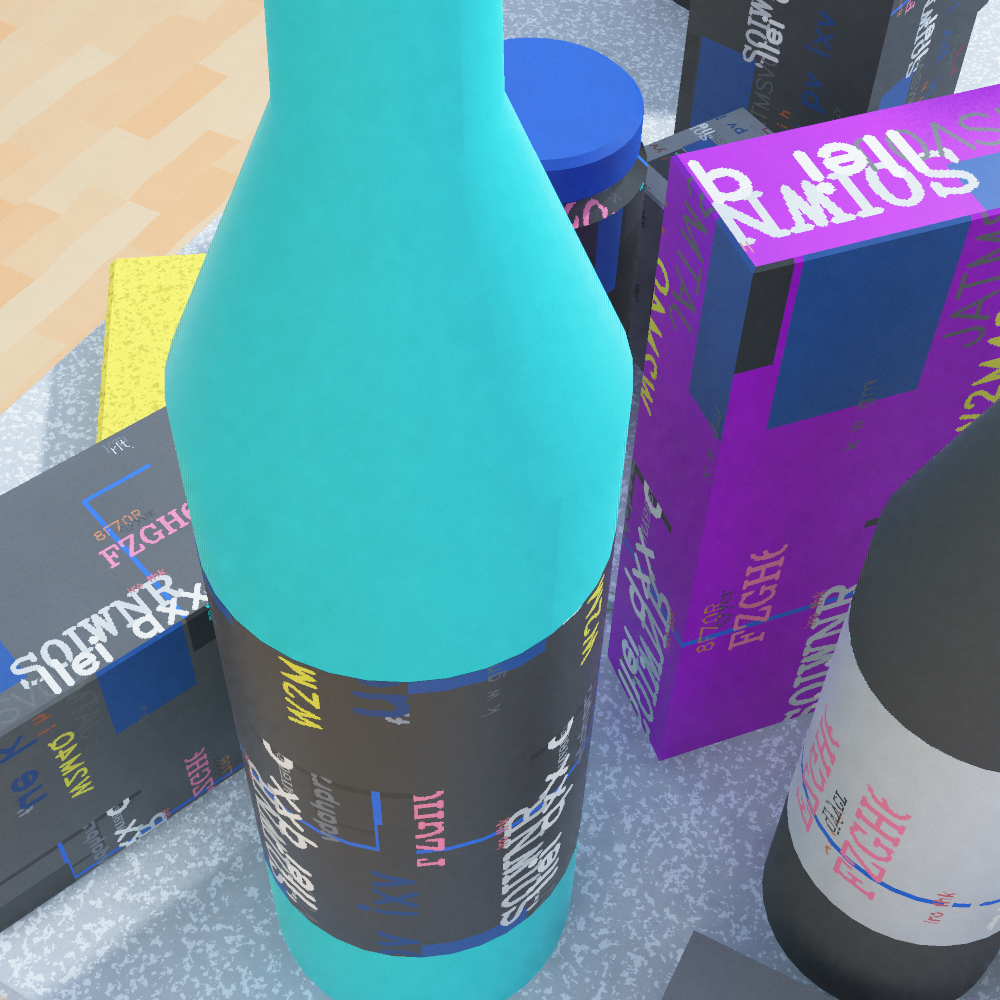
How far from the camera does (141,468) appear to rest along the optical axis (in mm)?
379

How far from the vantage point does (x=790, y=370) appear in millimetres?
304

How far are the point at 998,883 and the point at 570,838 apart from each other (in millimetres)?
91

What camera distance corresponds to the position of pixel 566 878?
35.5cm

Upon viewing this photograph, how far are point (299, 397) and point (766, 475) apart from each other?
143 mm

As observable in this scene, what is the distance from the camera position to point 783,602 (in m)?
0.372

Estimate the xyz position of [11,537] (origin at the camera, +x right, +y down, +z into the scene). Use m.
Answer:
(-0.117, 0.009, 0.365)

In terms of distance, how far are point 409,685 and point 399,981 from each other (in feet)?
0.405

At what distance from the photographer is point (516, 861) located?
0.315 m

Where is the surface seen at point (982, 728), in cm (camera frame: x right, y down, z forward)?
(8.7, 4.1, 27.4)

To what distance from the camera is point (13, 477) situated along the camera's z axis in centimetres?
47.4

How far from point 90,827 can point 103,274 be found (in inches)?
50.19

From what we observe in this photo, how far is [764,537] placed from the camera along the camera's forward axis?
13.67 inches

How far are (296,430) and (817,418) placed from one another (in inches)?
5.52

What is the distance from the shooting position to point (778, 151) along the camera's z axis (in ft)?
0.987

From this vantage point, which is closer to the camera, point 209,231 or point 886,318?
point 886,318

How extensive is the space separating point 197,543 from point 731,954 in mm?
175

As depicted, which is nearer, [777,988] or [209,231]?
[777,988]

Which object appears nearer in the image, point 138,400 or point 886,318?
point 886,318

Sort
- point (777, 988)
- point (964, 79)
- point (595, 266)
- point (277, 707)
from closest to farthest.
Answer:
1. point (277, 707)
2. point (777, 988)
3. point (595, 266)
4. point (964, 79)

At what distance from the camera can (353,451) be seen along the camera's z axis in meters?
0.217

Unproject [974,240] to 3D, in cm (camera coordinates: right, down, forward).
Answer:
(9.2, -5.0, 29.4)

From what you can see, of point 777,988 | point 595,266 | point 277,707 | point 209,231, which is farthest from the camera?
point 209,231
